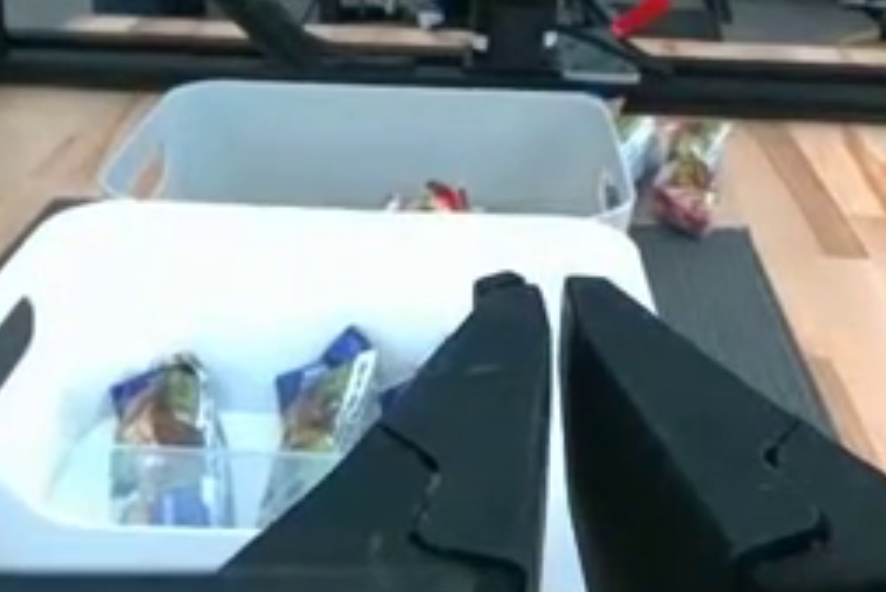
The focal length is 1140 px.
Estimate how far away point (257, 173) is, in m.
0.527
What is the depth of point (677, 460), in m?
0.071
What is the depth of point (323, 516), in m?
0.063
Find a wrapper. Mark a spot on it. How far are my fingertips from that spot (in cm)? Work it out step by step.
Where the fingertips would meet: pixel (582, 345), depth ≈ 10.9 cm
Wrapper: pixel (173, 478), depth ≈ 33.9 cm
Ahead = object depth − fingertip depth = 33.9 − 10.9 = 23.0 cm
Right of the fingertips ≈ -10.0 cm
Down from the fingertips ≈ 7.9 cm
Total distance = √(ahead² + right² + down²) = √(23.0² + (-10.0)² + 7.9²) = 26.3 cm
